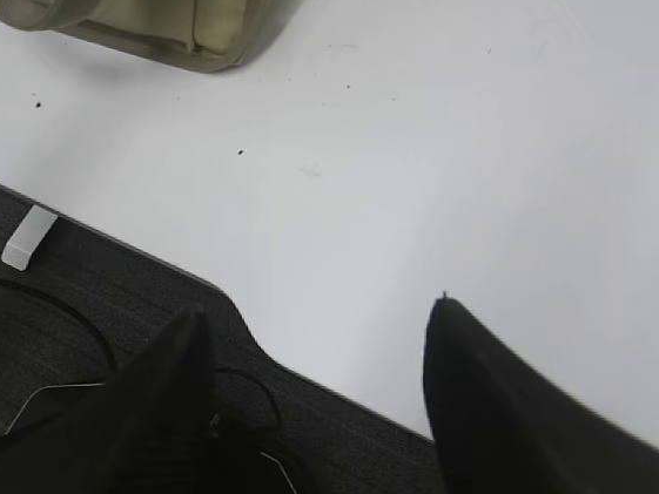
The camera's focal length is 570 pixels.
The image puts the spot at [444, 411] at a depth of 4.2 inches.
In the real scene, the spot at [550, 97] and the spot at [101, 115] are separated by 11.3 inches, point to point.
Measured point to point, the spot at [81, 200] and the spot at [444, 411] are 12.0 inches apart.
Looking through the camera, the spot at [81, 200] is about 13.8 inches away.
From the viewpoint of this photo, the spot at [629, 21] is 14.9 inches away.
From the look of it, the spot at [133, 168] is 14.1 inches from the camera.
